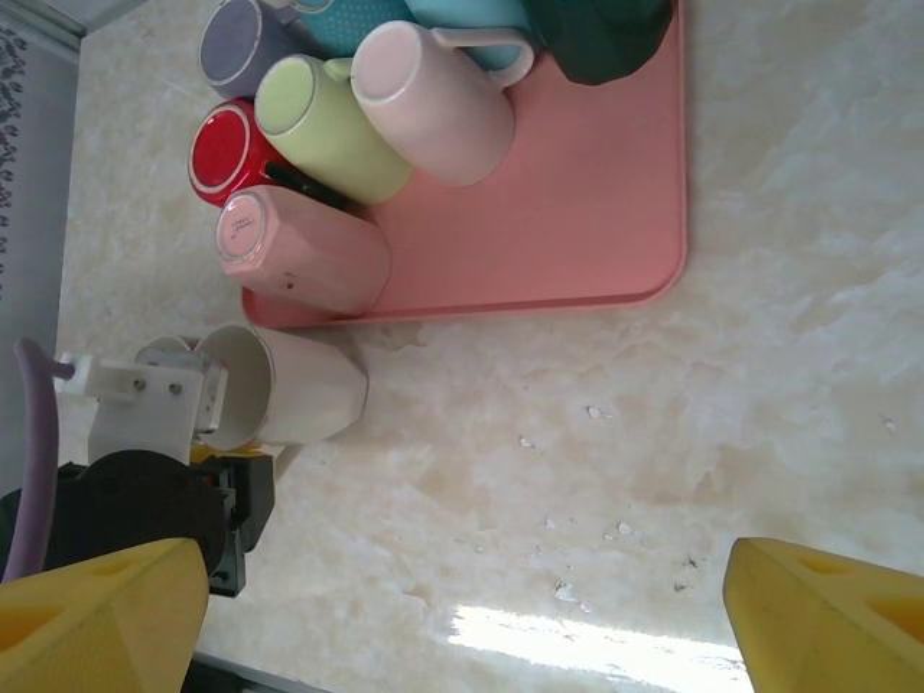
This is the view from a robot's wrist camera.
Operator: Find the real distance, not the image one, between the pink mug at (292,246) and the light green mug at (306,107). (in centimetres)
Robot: ~9.0 centimetres.
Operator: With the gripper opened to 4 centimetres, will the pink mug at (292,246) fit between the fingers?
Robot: No.
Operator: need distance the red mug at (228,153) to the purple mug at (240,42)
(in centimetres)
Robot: ~8.8 centimetres.
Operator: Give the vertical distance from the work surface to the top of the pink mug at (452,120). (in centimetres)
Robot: ~10.6 centimetres.
